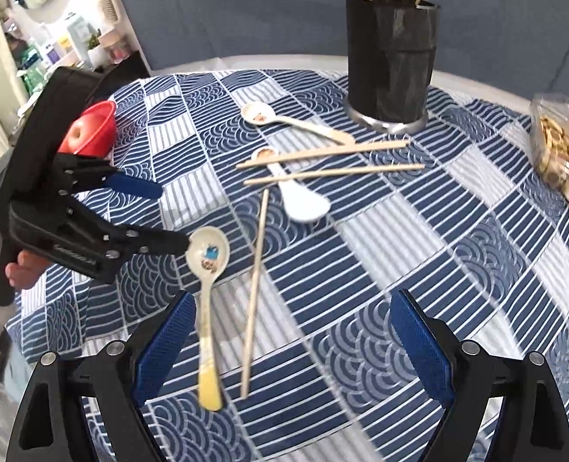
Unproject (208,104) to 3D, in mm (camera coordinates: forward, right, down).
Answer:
(380, -121, -199)

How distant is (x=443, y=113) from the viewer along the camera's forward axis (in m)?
0.300

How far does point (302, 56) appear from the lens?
43.0 cm

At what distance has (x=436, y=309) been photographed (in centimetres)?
18.2

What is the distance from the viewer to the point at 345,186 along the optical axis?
0.257 metres

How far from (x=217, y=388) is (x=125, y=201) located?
24.8cm

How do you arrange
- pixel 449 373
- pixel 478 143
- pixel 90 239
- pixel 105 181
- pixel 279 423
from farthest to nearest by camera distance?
1. pixel 478 143
2. pixel 105 181
3. pixel 279 423
4. pixel 90 239
5. pixel 449 373

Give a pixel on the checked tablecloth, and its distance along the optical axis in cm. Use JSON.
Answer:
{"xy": [443, 236], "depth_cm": 21.3}

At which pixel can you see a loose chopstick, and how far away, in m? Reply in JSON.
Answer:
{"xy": [254, 292], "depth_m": 0.212}

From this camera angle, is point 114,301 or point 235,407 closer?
point 235,407

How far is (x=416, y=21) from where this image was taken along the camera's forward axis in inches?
6.73

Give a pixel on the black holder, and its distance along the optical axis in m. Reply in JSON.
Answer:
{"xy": [390, 58], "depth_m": 0.213}

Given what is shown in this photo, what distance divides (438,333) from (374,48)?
0.852 ft

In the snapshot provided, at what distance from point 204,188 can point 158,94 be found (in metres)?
0.301

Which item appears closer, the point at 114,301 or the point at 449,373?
the point at 449,373

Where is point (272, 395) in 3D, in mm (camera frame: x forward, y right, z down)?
(170, -9, 120)

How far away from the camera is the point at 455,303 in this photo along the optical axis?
0.181 meters

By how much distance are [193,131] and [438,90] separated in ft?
1.251

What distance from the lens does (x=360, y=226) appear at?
232 millimetres

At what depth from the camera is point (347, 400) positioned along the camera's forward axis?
6.30 inches
